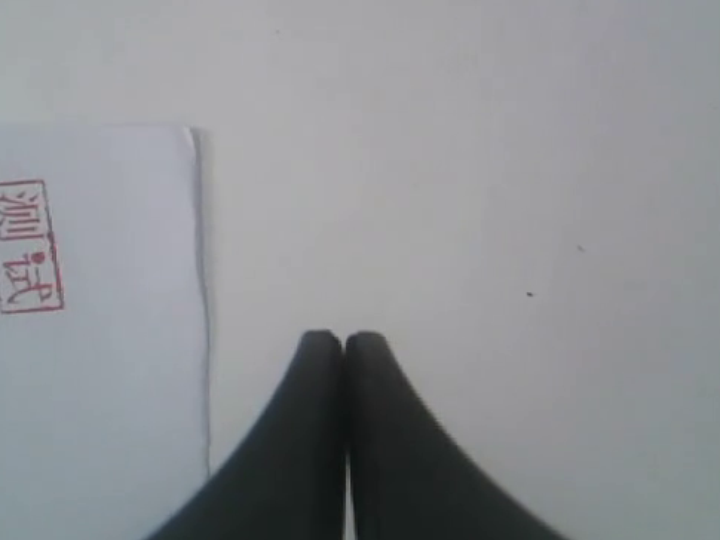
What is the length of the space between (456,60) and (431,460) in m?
0.157

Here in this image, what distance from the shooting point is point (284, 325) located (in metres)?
0.231

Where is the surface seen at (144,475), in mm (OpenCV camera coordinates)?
(-69, 66, 239)

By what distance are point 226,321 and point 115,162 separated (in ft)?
0.198

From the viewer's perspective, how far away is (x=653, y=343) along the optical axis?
229 mm

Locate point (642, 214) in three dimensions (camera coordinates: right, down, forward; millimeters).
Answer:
(84, -17, 222)

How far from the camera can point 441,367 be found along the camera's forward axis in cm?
23.2

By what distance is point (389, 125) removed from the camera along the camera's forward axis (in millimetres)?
219

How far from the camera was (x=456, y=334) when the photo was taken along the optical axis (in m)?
0.230

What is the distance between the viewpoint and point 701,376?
0.757 feet

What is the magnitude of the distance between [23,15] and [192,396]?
0.128 m

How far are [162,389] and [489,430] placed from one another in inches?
4.09

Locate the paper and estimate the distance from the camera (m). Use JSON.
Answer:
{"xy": [27, 344], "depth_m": 0.233}

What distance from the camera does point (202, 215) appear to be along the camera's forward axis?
8.88 inches

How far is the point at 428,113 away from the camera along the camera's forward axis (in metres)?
0.219
